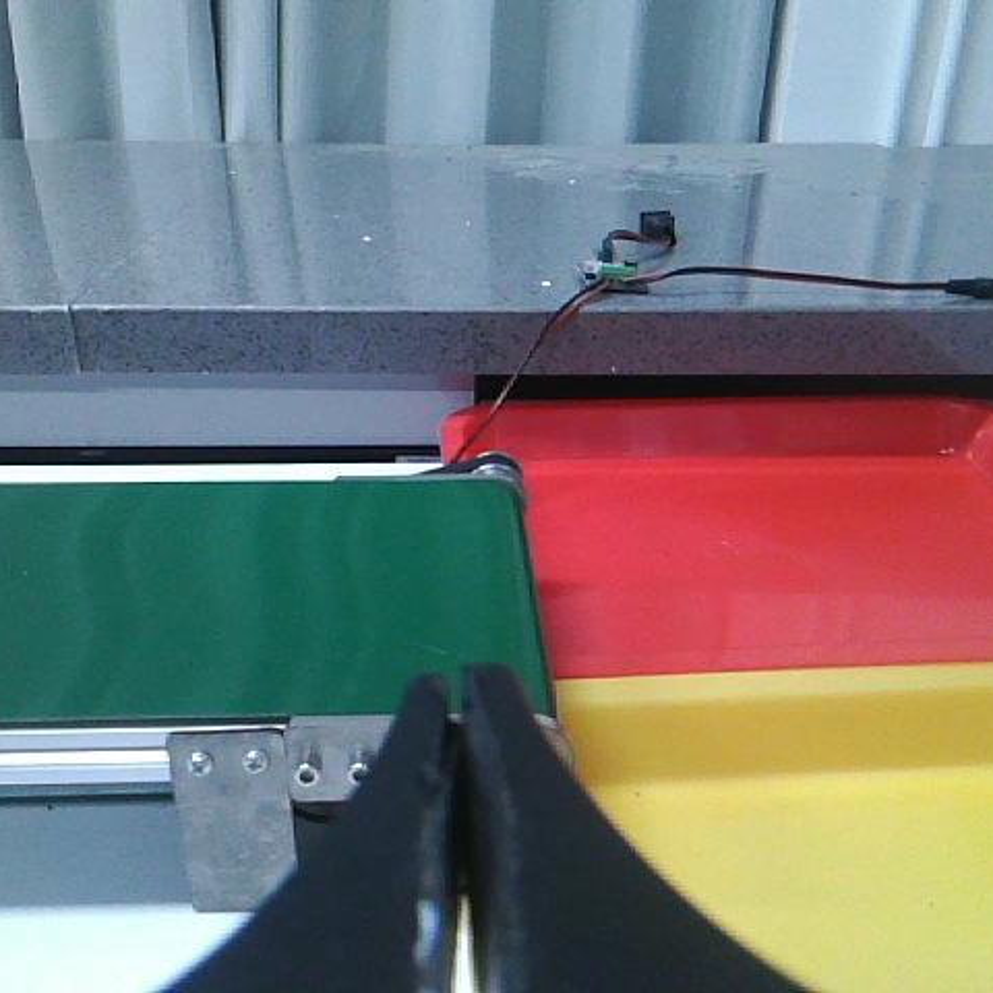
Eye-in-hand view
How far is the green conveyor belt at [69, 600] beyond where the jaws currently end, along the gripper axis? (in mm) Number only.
206
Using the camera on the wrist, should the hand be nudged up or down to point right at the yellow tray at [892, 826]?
down
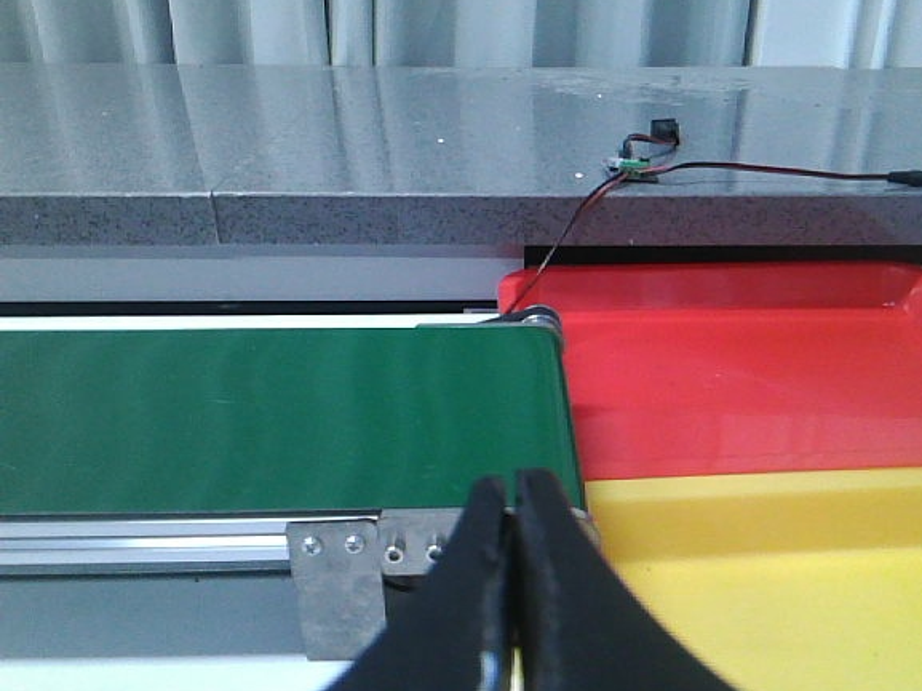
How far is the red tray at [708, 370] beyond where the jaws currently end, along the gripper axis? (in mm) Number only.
379
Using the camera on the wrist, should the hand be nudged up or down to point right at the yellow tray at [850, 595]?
down
